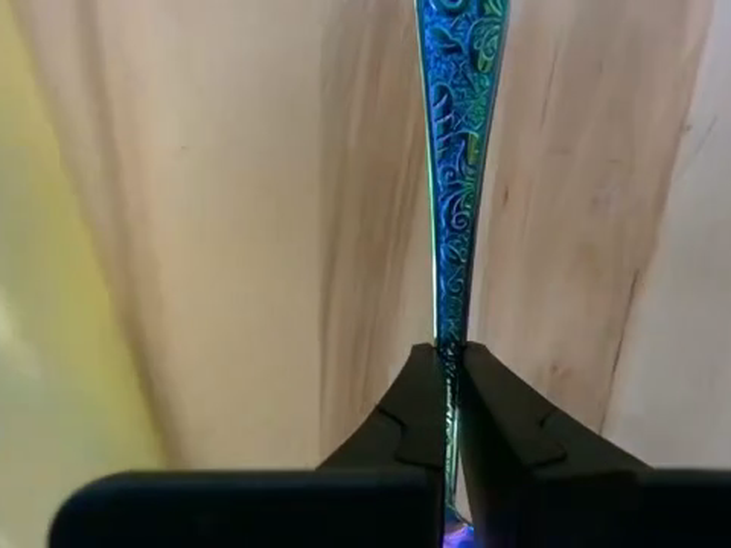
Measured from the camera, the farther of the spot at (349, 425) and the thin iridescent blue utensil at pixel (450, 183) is the spot at (349, 425).
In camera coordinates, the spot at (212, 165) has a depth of 13.0 cm.
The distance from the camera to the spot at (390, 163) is 12.4 cm.
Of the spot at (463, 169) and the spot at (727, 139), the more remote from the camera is the spot at (727, 139).
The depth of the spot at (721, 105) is 10.9 cm.
